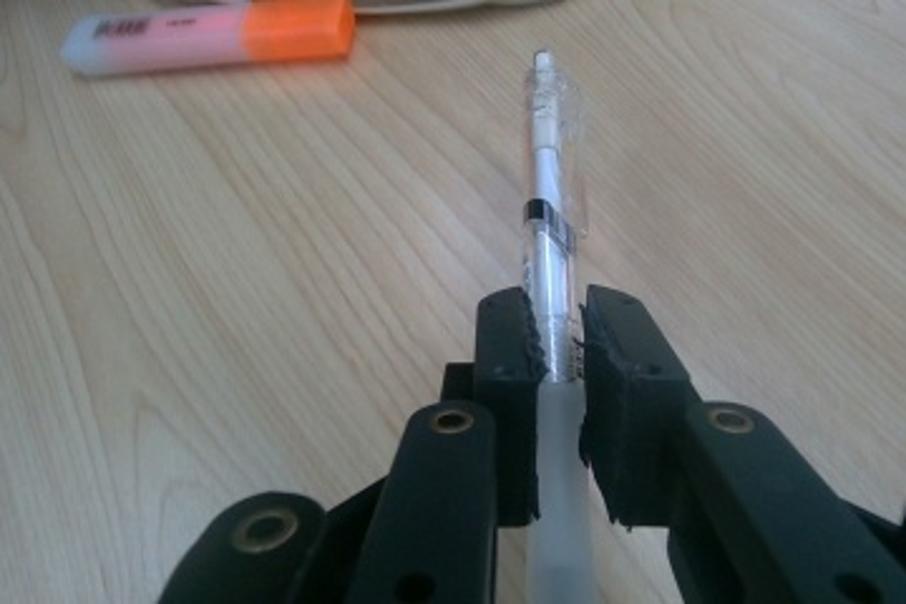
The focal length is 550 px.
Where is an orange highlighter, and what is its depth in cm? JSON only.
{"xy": [207, 36], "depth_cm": 20.9}
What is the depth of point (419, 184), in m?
0.186
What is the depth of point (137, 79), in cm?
22.3
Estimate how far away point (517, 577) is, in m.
0.117
